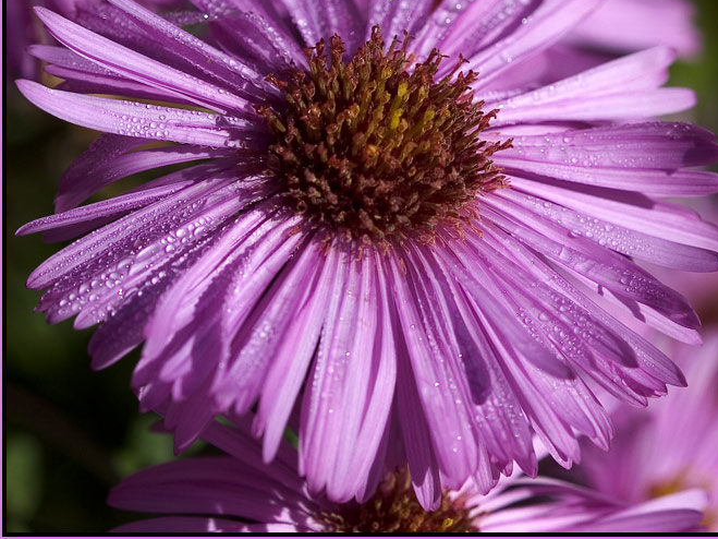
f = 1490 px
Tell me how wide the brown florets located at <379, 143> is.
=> around 1.5 centimetres
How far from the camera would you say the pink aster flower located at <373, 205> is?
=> around 8.6 centimetres
